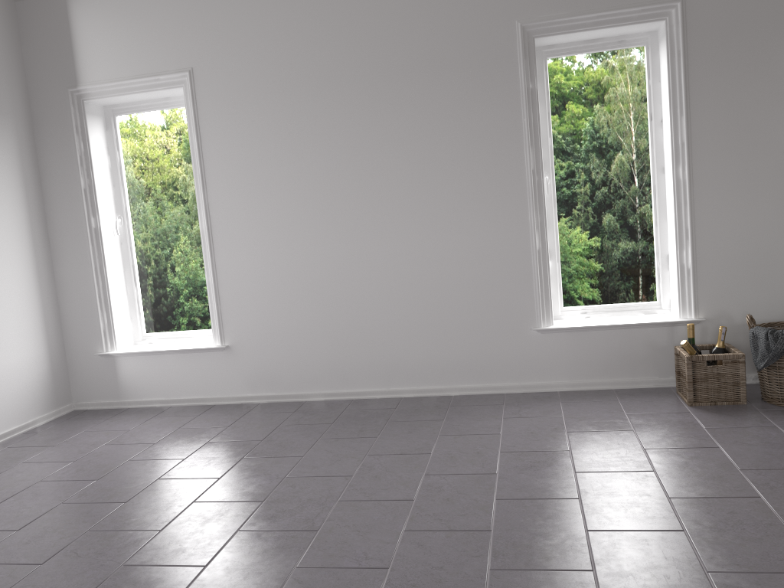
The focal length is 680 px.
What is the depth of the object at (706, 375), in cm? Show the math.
Edges: (675, 375), (740, 375)
Physical size ≈ 32.8 cm
Apparent size = 740 − 675 = 65 px
Distance from the camera = focal length × physical size / apparent size = 680 × 32.8 / 65 = 343.1 cm
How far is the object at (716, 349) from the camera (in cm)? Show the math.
Edges: (726, 326), (712, 366)
Physical size ≈ 21.9 cm
Apparent size = √((726 − 712)² + (366 − 326)²) = 42 px
Distance from the camera = focal length × physical size / apparent size = 680 × 21.9 / 42 = 354.6 cm
